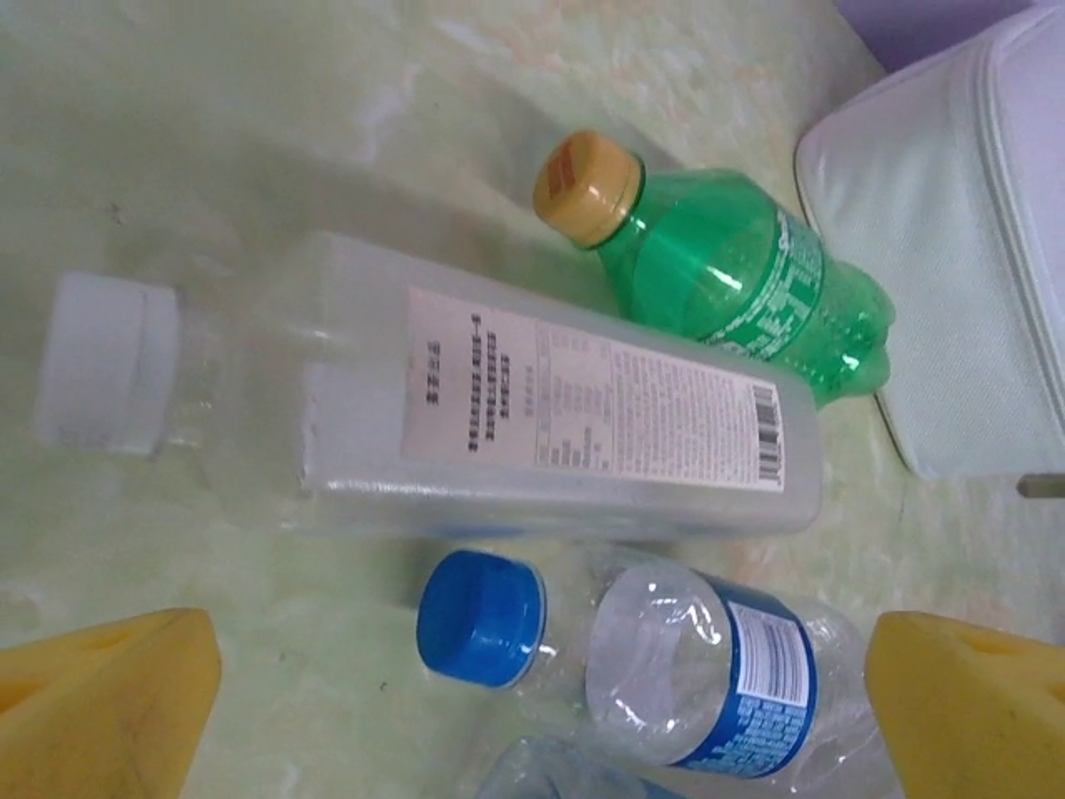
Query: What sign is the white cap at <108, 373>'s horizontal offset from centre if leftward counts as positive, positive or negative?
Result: positive
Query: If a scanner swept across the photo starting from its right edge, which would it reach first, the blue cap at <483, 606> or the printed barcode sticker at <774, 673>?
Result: the printed barcode sticker
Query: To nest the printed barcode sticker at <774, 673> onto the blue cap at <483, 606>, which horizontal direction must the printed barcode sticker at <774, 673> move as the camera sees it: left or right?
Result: left
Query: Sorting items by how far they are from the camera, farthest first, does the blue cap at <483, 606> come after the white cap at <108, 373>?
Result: no
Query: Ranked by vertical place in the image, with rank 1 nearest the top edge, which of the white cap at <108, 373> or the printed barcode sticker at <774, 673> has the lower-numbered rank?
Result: the white cap
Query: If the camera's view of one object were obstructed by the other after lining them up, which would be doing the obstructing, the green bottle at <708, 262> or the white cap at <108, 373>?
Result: the white cap
